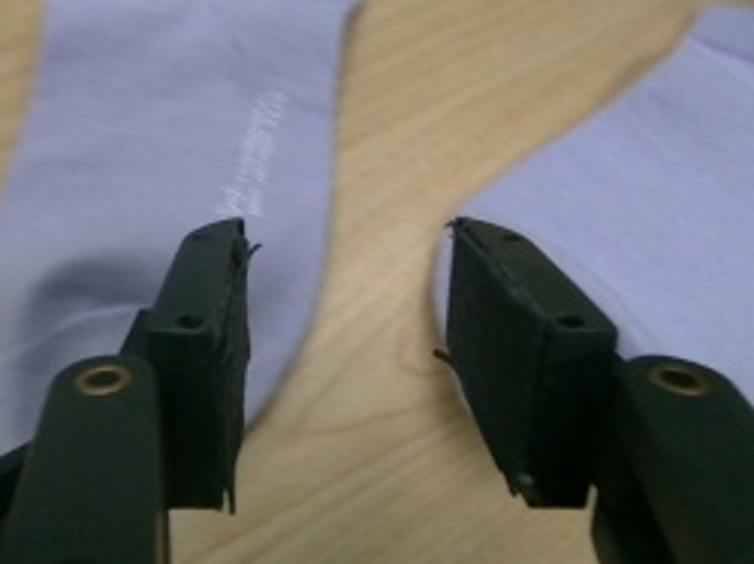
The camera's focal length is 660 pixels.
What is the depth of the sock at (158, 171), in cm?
17.0
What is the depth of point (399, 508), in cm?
13.8
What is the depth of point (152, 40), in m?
0.182
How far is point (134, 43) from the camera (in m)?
0.181
